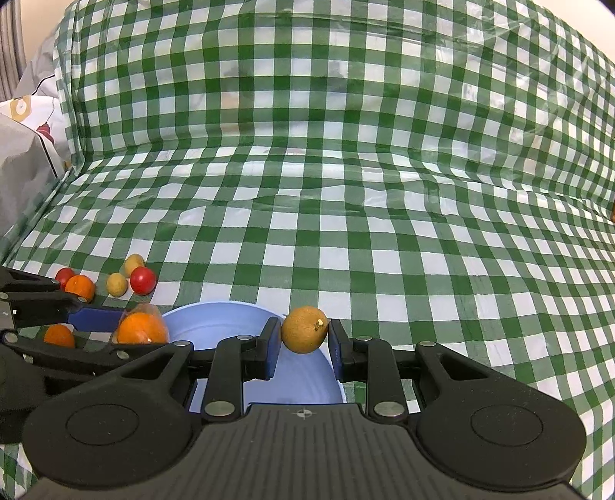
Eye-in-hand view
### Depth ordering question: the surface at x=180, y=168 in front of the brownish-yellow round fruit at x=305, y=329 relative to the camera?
nope

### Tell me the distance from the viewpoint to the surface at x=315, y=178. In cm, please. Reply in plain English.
The surface at x=315, y=178 sits 41.7 centimetres from the camera.

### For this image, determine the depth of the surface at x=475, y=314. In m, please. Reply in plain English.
The depth of the surface at x=475, y=314 is 0.277 metres.

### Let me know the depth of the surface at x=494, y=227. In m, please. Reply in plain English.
The camera sees the surface at x=494, y=227 at a depth of 0.378 metres.

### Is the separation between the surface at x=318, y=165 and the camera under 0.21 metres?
nope

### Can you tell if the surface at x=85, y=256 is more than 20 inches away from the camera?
nope

